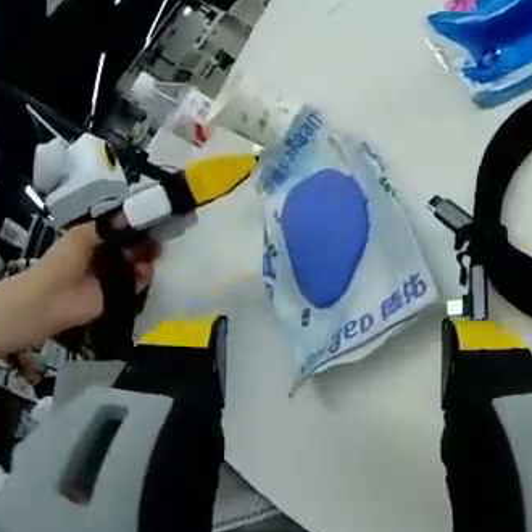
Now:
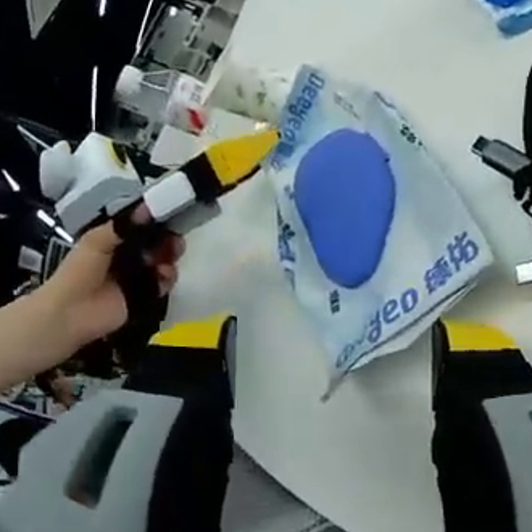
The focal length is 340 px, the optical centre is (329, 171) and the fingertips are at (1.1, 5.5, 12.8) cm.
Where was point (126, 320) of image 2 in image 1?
[102, 311]
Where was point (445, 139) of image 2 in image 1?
[415, 192]
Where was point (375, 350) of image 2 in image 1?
[333, 360]
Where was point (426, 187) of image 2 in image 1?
[393, 230]
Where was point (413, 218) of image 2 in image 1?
[379, 255]
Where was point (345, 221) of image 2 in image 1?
[323, 249]
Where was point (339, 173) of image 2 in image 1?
[323, 206]
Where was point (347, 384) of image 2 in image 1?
[308, 385]
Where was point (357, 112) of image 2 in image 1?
[345, 156]
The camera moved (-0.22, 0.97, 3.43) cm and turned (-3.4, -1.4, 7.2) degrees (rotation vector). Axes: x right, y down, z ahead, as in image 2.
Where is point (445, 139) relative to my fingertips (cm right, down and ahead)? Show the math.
Match in image 1: (415, 192)
Lens distortion: too large to triangulate
Depth ≈ 16.3 cm
Right of the camera ≈ 5.8 cm
Down from the camera ≈ -1.6 cm
From the fingertips = (right, down, depth) - fingertips = (5.8, -1.6, 16.3) - (1.1, 5.5, 12.8) = (4.7, -7.1, 3.5) cm
Between the fingers? no
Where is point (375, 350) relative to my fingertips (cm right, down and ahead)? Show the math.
Match in image 1: (333, 360)
Lens distortion: too large to triangulate
Depth ≈ 12.8 cm
Right of the camera ≈ 1.9 cm
Down from the camera ≈ 7.6 cm
From the fingertips = (right, down, depth) - fingertips = (1.9, 7.6, 12.8) - (1.1, 5.5, 12.8) = (0.8, 2.1, 0.0) cm
Between the fingers? no
